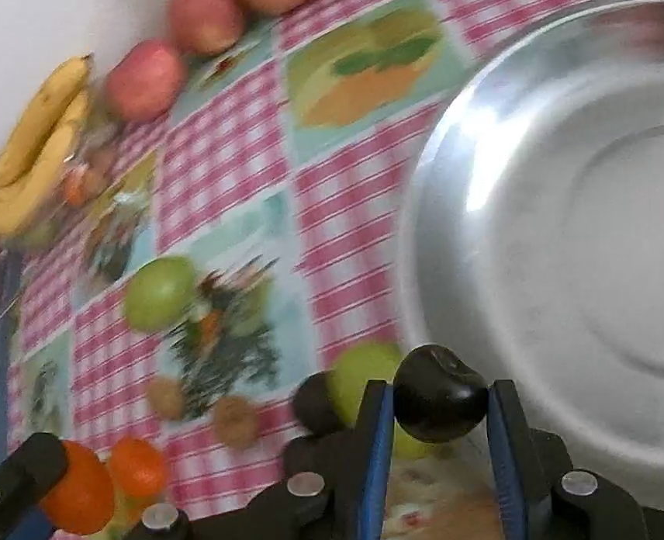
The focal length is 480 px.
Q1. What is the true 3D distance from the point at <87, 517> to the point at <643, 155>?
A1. Roughly 27.2 cm.

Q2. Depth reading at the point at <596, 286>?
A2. Roughly 16.5 cm.

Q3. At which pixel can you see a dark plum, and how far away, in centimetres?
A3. <441, 396>, 11.4 cm

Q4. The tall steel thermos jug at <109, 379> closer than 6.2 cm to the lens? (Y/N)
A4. Not found.

